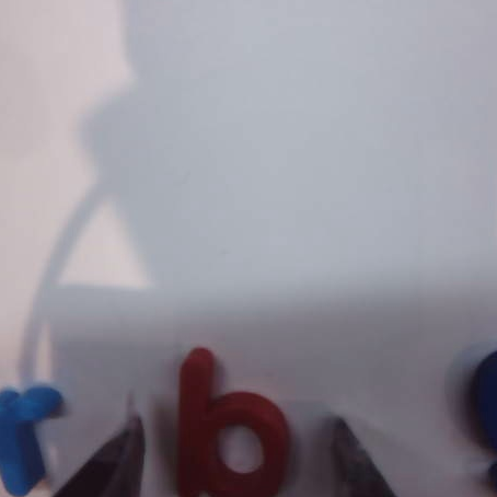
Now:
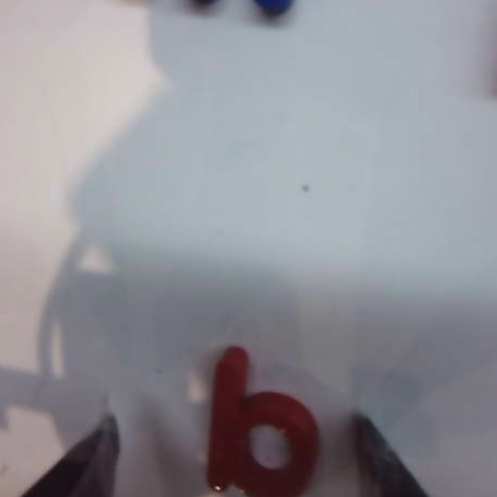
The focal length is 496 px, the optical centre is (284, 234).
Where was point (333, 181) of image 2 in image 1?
out of view
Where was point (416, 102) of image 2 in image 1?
out of view
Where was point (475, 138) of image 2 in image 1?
out of view
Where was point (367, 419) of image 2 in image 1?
on the gripper
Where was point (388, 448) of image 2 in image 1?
on the gripper
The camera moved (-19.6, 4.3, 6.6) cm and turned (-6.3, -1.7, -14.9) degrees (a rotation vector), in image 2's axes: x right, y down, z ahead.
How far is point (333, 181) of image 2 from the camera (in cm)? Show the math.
In image 1: out of view, so can't triangulate
Estimated depth ≈ 8.5 cm
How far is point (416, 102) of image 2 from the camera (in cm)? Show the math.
In image 1: out of view, so can't triangulate
Estimated depth ≈ 7.9 cm
